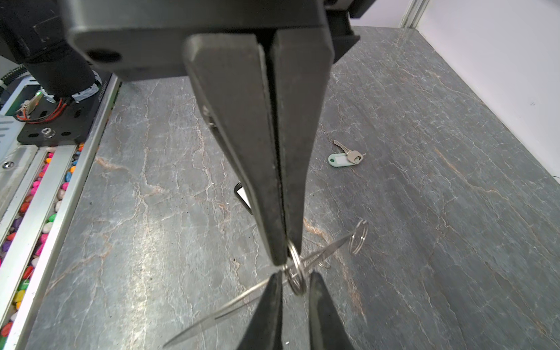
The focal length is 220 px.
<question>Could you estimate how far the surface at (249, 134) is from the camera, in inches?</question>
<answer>2.8 inches</answer>
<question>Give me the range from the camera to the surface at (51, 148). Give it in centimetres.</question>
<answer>31.3 centimetres</answer>
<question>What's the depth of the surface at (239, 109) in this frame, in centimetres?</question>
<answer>6.8 centimetres</answer>
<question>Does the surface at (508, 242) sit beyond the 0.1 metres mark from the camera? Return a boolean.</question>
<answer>True</answer>
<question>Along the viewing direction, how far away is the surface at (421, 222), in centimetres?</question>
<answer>29.4 centimetres</answer>
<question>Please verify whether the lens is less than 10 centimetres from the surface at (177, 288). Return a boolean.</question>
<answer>False</answer>
